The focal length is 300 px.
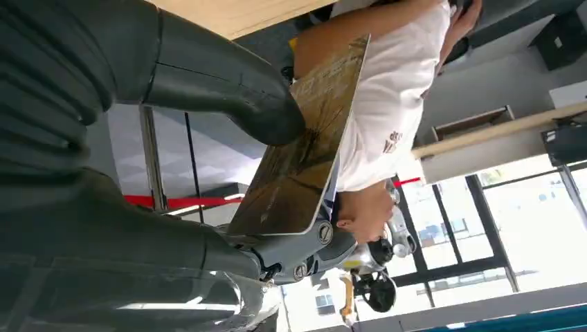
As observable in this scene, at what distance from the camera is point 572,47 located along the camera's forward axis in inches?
96.36

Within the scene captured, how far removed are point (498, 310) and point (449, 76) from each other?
303.1cm

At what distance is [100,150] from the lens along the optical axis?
1.132 m

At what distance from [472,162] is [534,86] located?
925 millimetres

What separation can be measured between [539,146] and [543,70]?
0.761 metres

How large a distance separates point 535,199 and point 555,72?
3.055 metres

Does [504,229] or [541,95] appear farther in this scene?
[504,229]

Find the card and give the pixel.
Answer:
[305,146]

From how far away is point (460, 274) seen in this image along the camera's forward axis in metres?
4.957

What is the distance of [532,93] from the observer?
2.642 metres

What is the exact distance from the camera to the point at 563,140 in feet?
7.588

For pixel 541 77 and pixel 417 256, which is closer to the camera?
pixel 541 77

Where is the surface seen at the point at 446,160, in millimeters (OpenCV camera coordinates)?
(1344, -71, 2622)

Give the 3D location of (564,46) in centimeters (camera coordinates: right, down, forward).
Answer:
(226.9, -102.0, 249.2)

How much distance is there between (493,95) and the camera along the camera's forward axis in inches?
107.06

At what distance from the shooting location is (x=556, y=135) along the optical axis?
233.1cm

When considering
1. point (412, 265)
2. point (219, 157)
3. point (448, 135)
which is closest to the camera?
point (448, 135)

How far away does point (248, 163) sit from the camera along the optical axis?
14.763ft
